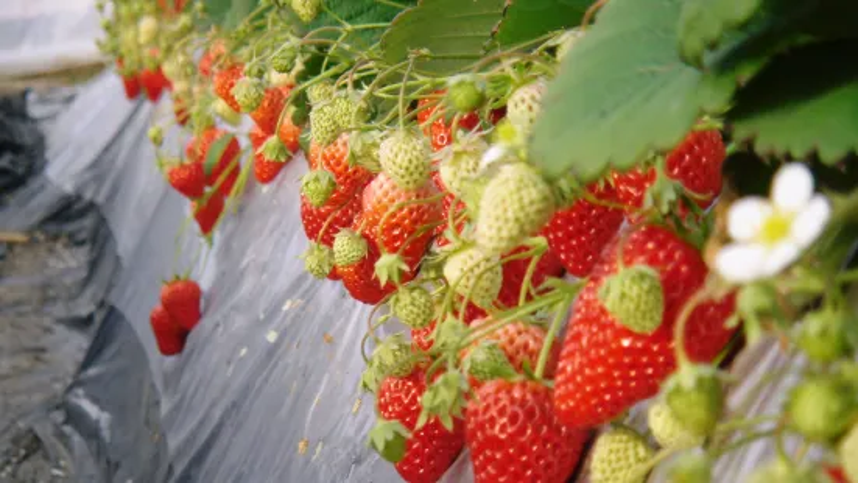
The real width of the ripe red strawberry seen at column 623, row 351 is roughly 0.037 m.
The real width of the unripe green strawberry seen at column 513, row 208 is roughly 0.017 m.
The real-world length of the ripe red strawberry seen at column 623, row 351 comes to approximately 0.055 m.
The real-world length of the white flower petal seen at column 810, row 222 comes to approximately 0.010 m.
Measured along its longest side, the strawberry flower seen at column 773, row 226 is about 0.027 m.
